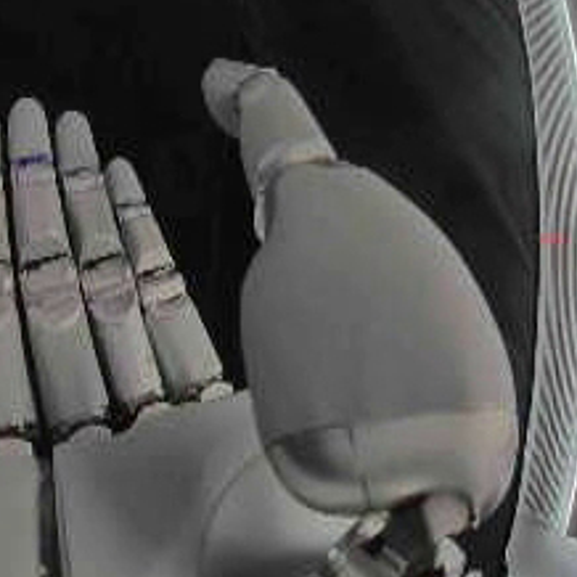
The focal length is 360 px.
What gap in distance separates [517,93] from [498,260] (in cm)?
62.0

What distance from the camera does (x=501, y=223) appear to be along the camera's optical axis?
114.9 cm

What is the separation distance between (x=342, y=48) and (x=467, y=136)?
1.733 feet

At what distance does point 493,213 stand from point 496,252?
0.353 feet

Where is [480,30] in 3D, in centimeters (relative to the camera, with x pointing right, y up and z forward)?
(77.0, 73.6, 111.0)

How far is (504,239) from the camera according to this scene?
3.812ft

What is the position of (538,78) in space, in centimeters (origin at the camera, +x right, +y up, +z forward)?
(120.3, 70.0, 132.6)

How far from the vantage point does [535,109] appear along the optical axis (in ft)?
4.365

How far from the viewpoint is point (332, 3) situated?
738 mm

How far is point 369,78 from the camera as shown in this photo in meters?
0.802

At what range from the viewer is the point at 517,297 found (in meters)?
1.192

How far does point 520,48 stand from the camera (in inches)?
51.46

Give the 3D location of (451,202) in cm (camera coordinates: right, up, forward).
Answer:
(48.1, 18.2, 98.1)

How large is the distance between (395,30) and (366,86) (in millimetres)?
211

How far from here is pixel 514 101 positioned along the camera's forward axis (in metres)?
1.236

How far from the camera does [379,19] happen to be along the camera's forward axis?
820mm
